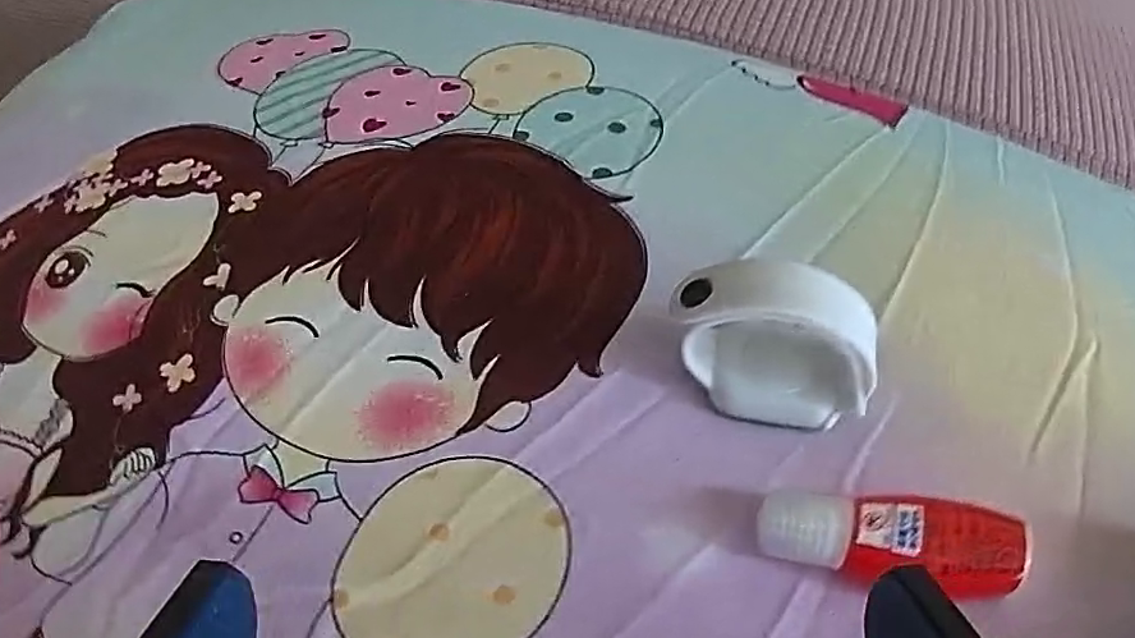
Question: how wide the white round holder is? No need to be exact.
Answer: around 0.05 m

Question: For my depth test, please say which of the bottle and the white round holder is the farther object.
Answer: the white round holder

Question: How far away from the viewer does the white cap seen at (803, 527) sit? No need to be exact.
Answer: around 0.19 m

